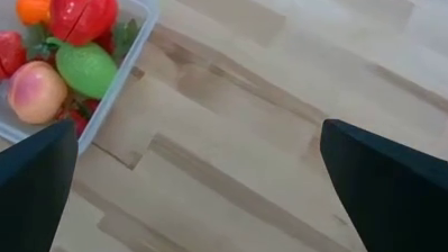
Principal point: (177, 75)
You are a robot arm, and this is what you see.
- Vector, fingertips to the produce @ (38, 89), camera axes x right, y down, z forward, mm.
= (-133, -4, 215)
